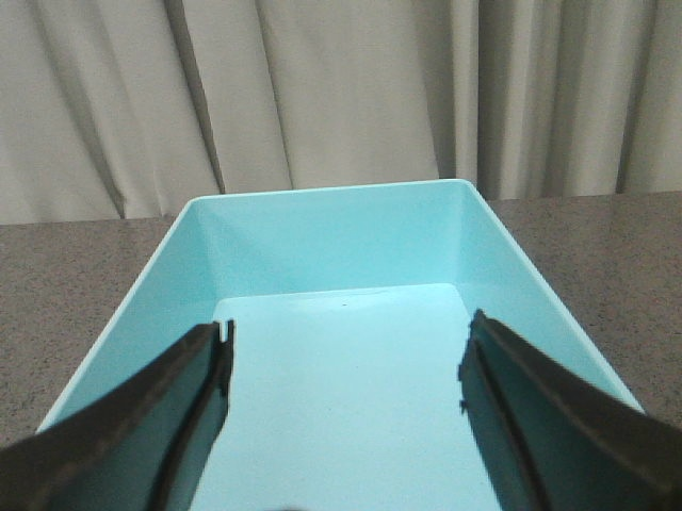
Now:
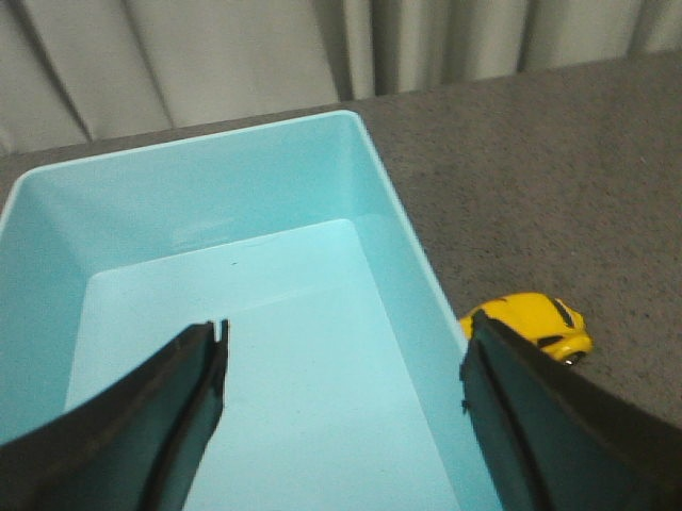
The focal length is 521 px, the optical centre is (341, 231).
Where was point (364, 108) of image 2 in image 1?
hidden
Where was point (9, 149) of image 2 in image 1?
[162, 212]
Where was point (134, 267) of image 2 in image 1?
[255, 300]
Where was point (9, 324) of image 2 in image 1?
[165, 300]
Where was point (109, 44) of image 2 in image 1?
[264, 130]
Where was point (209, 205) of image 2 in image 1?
[330, 251]
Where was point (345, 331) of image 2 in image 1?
[446, 370]
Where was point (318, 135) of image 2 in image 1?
[434, 198]
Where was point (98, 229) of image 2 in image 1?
[235, 258]
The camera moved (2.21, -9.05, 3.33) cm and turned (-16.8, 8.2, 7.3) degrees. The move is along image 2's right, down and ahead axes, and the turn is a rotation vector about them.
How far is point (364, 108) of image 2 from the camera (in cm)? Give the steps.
Same point in image 1: hidden, so can't triangulate
Estimated depth ~ 58.9 cm
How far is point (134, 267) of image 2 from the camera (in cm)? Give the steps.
Same point in image 1: (255, 300)
Lens distortion: small
Without the rotation = (255, 300) rotated by (16.8, -8.2, -7.3) degrees = (176, 162)
Disparity in y = 162 - 267 = -105 px
Pixels from centre = 162 - 231 = -69 px
Depth = (focal length * move down - pixels from centre * move ahead) / disparity = (521 * (-9.05) - (-69) * 3.33) / (-105) = (-4715.05 - (-229.77)) / (-105) = -4485.28 / (-105) = 42.7 cm
